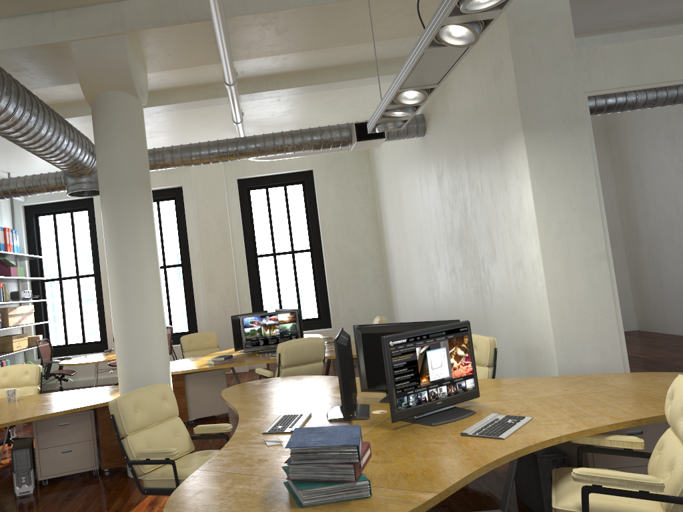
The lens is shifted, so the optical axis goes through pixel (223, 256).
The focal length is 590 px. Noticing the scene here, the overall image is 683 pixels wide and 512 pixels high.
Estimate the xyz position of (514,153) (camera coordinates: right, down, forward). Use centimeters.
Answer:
(264, -93, 537)

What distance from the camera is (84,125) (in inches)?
360

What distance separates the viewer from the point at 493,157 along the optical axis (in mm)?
5841

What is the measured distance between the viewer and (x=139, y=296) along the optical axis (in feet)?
18.5

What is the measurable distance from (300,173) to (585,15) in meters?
6.10

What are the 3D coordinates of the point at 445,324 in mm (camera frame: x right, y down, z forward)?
(1536, 472, 4082)

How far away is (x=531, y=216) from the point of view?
518cm

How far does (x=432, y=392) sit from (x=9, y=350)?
8738 mm

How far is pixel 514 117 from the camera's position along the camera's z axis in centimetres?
529

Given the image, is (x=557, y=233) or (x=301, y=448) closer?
(x=301, y=448)

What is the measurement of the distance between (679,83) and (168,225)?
15.2 metres

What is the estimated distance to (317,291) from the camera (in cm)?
1238

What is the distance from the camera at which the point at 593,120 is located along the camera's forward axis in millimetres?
11808

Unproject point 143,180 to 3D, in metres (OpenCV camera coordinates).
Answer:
(-0.79, -0.74, 5.79)

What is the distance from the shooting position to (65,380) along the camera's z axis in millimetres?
10450

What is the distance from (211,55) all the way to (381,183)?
5984 millimetres

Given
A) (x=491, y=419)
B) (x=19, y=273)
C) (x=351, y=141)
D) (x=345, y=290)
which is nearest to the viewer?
(x=491, y=419)

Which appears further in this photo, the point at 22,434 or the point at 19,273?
the point at 19,273

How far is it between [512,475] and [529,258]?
7.26 feet

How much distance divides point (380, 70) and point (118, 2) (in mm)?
3942

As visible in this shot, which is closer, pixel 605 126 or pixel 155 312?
pixel 155 312

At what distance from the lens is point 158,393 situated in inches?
174

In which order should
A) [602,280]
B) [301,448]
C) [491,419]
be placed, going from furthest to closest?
[602,280], [491,419], [301,448]
